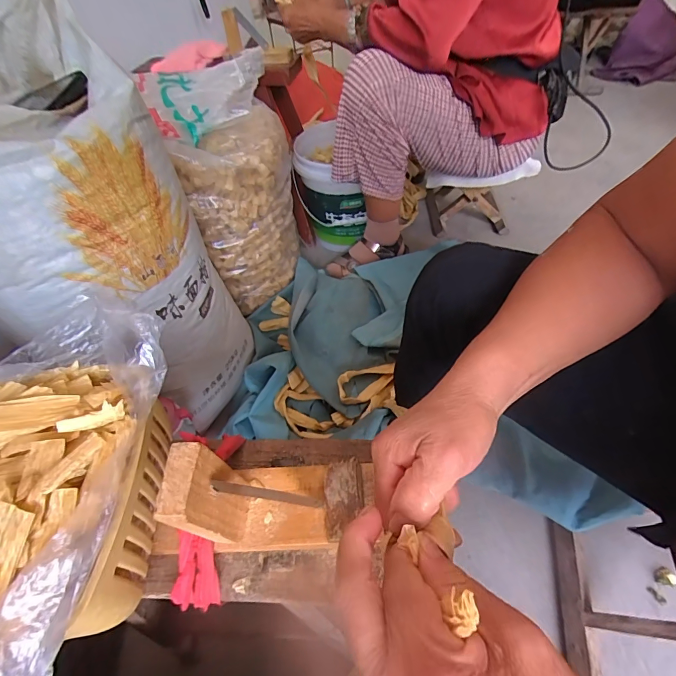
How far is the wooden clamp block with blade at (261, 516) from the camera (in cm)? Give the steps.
Edge pixels: (161, 484), (369, 505)
True size ≈ 14.6 cm
Size in pixels = √((369 − 161)² + (505 − 484)²) = 209 px
Focal length ≈ 380 px
Distance from the camera = focal length × true size / size in pixels = 380 × 14.6 / 209 = 26.5 cm
